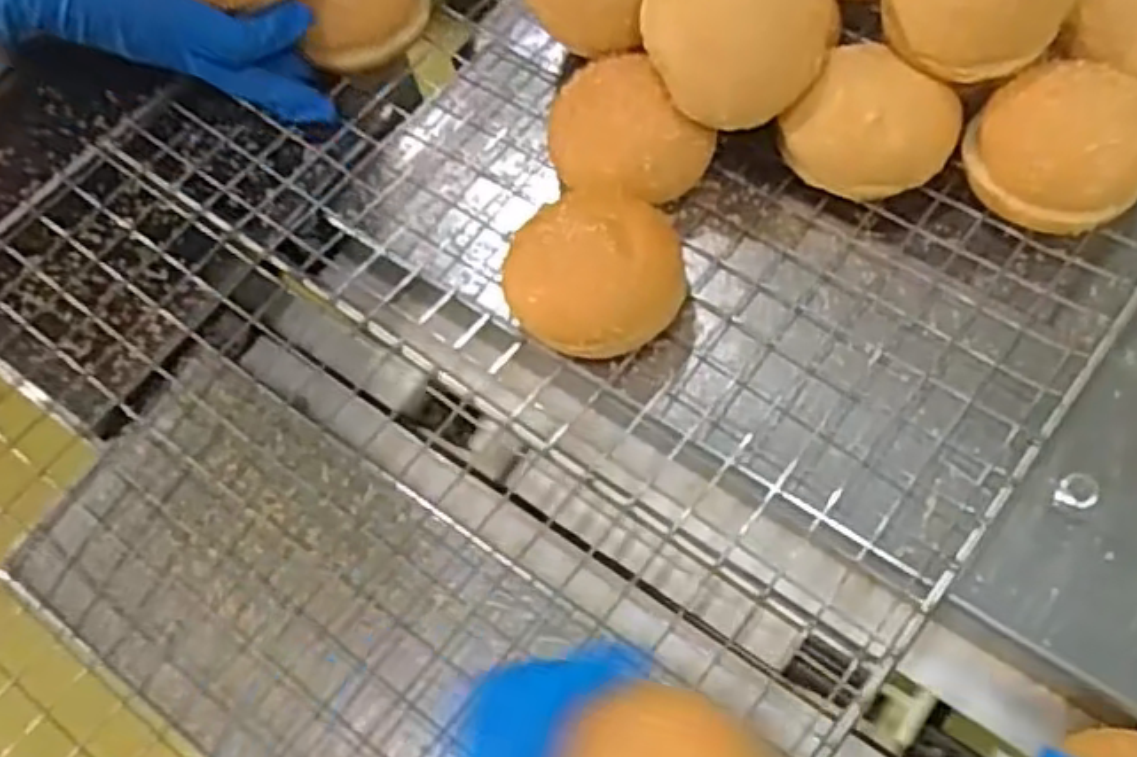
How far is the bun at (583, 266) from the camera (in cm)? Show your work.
Edges: (500, 283), (688, 283)
Actual size ≈ 9.6 cm
Size in pixels = 688 - 500 = 188 px
Focal length ≈ 1070 px
Depth = focal length × actual size / size in pixels = 1070 × 9.6 / 188 = 54.6 cm
